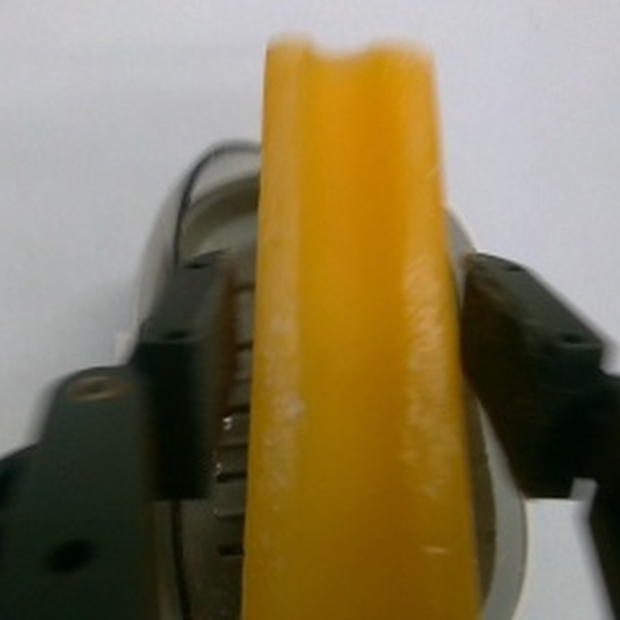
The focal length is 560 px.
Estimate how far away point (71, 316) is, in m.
0.164
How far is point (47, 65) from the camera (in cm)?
18.5
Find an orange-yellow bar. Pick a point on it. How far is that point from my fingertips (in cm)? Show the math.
Where the fingertips would meet: at (337, 285), depth ≈ 10.8 cm
Orange-yellow bar: at (360, 548), depth ≈ 8.2 cm
Forward = object depth - fingertip depth = 8.2 - 10.8 = -2.6 cm
Right of the fingertips ≈ 0.2 cm
Down from the fingertips ≈ 4.0 cm
Total distance = √(forward² + right² + down²) = √((-2.6)² + 0.2² + 4.0²) = 4.8 cm
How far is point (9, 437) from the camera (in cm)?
15.3
